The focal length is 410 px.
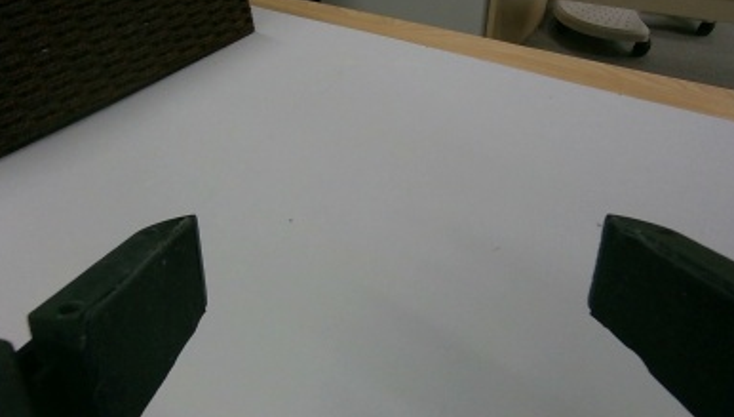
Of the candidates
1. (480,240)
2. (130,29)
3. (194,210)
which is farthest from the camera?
(130,29)

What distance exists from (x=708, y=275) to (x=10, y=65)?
472 millimetres

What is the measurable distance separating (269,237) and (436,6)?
142.4cm

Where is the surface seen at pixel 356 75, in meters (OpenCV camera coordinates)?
(-0.011, -0.138, 0.426)

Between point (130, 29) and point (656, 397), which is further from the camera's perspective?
point (130, 29)

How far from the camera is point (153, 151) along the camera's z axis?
35.5 cm

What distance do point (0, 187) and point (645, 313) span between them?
43.9 cm

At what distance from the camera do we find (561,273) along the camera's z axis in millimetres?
240

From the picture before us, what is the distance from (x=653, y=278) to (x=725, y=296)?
0.013 metres

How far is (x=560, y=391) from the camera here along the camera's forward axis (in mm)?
194

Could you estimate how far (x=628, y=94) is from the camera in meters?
0.394

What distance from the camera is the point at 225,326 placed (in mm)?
230

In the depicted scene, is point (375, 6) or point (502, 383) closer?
point (502, 383)

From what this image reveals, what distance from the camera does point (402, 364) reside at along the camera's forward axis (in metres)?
0.209

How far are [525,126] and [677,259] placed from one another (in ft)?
0.946

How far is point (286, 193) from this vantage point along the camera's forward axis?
0.305 meters

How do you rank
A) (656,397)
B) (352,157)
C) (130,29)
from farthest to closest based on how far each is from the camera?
(130,29), (352,157), (656,397)

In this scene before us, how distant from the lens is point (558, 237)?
259 millimetres

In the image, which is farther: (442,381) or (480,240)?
(480,240)

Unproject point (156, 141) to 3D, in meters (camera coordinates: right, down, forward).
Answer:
(-0.189, -0.060, 0.366)

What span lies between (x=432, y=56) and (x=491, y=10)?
1.110 meters

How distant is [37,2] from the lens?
34.0cm

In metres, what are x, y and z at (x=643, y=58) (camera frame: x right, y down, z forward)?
(1.034, -0.563, 1.549)
